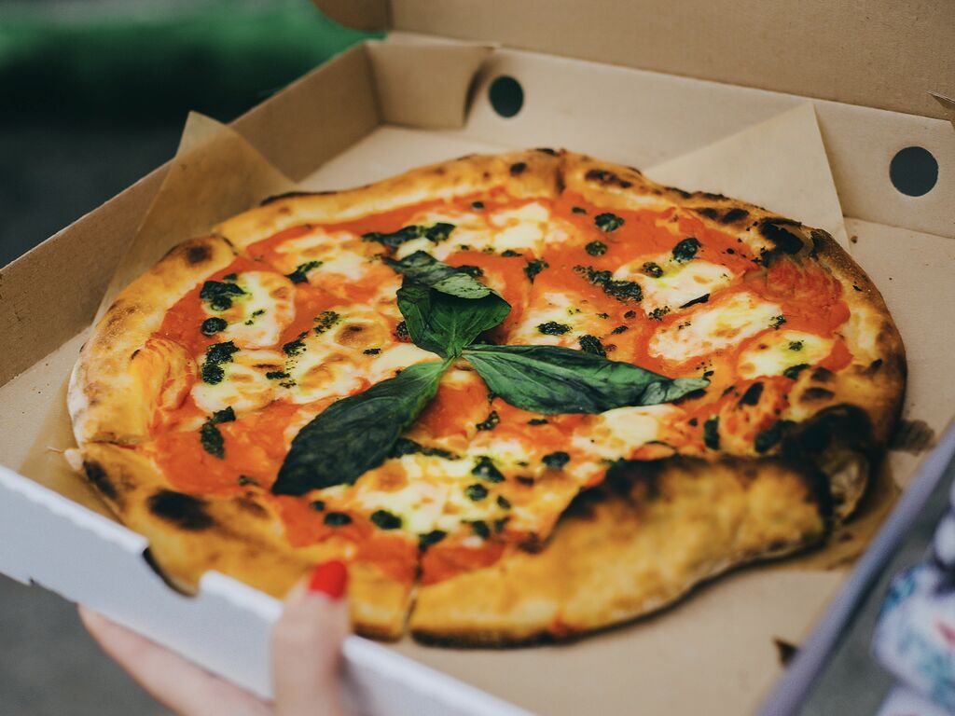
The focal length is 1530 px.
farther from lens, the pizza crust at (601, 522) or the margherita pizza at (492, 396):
margherita pizza
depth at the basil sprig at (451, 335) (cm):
60
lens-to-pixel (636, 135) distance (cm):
75
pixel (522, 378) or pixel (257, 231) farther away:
pixel (257, 231)
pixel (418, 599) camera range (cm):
50
